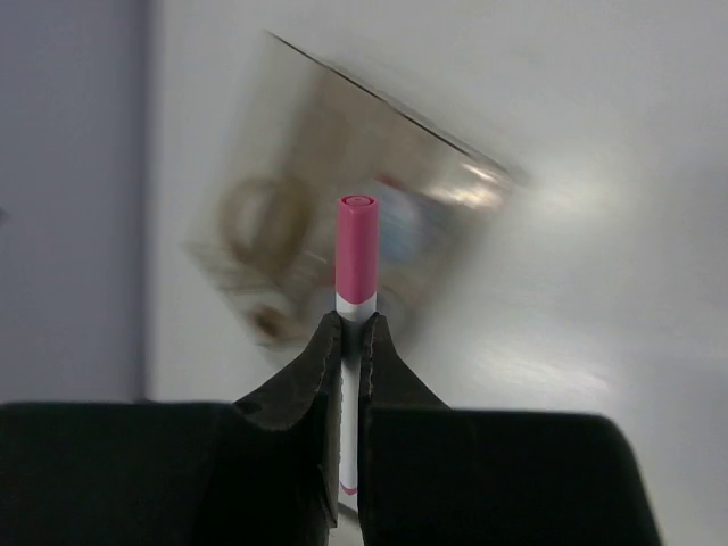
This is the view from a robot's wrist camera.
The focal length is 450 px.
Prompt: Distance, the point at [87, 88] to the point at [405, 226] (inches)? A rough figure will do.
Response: 23 in.

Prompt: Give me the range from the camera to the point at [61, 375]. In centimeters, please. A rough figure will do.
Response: 63 cm.

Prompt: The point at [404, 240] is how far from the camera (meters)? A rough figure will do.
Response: 0.31 m.

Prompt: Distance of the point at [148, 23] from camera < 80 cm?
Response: Yes.

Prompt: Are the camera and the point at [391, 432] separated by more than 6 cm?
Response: No.

